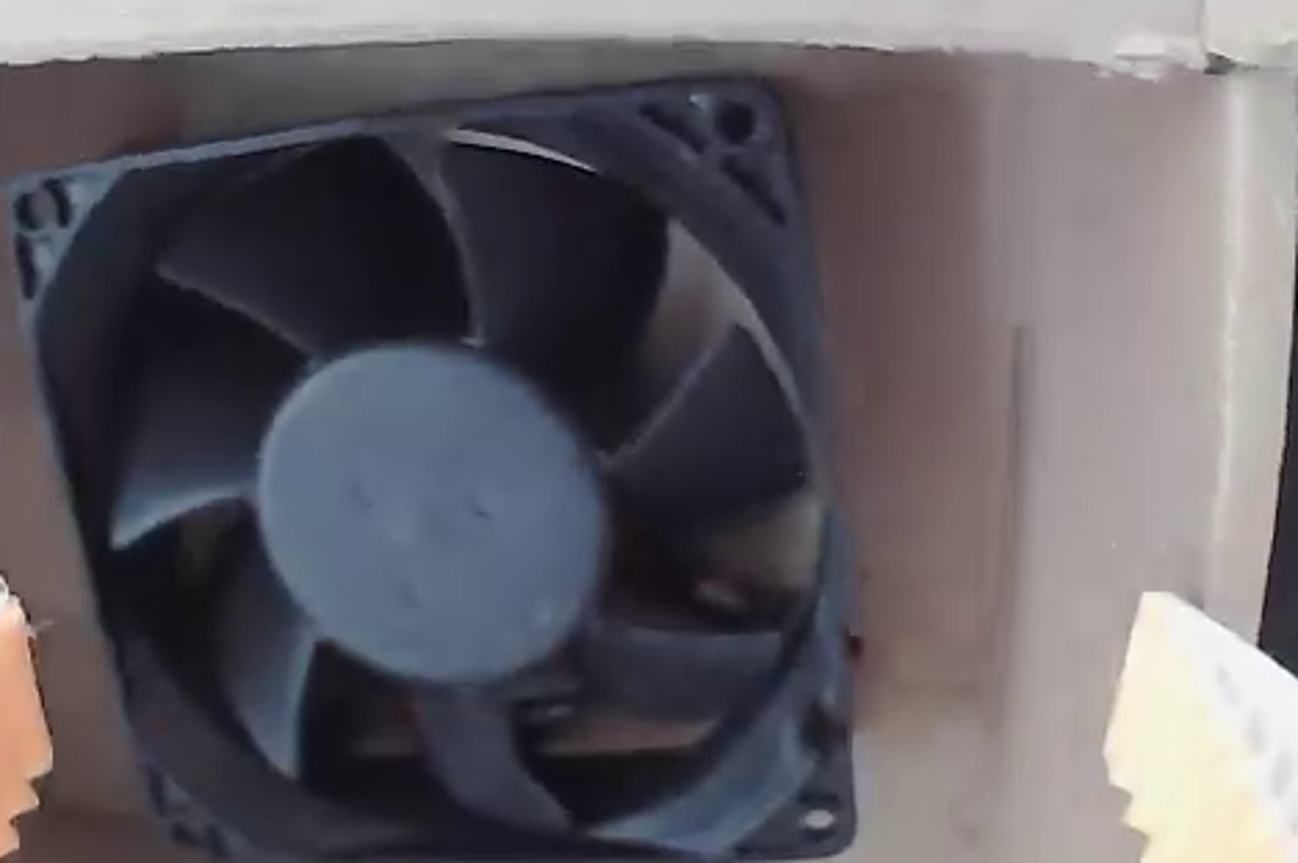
Query: Let me know whether the cooling fan at 408,502 exceeds 1.5 in in width. Return a boolean.
Result: true
